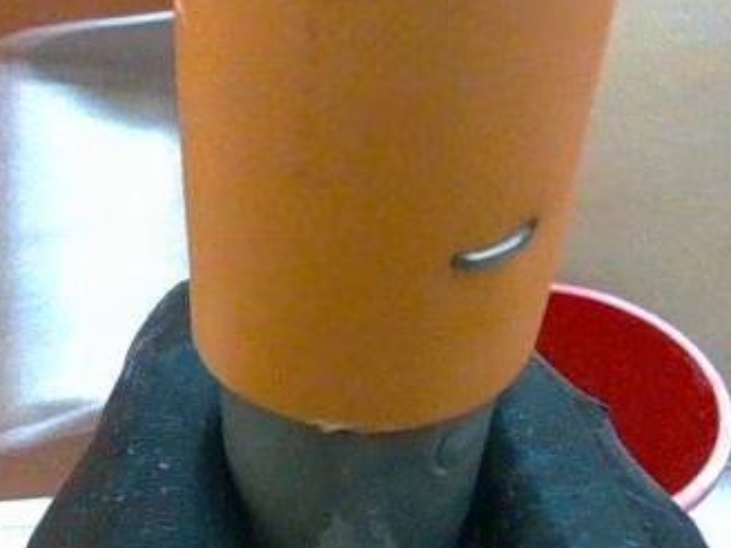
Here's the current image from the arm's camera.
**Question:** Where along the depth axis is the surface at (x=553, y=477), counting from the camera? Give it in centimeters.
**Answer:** about 6.7 centimeters

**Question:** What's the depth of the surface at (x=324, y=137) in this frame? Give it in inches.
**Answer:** about 2.4 inches

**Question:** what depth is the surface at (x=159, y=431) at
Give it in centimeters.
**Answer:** about 6.5 centimeters

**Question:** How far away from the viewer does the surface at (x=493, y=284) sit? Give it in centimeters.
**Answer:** about 5.9 centimeters

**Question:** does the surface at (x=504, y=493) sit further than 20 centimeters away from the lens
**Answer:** no

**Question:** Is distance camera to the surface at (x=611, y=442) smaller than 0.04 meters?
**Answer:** no

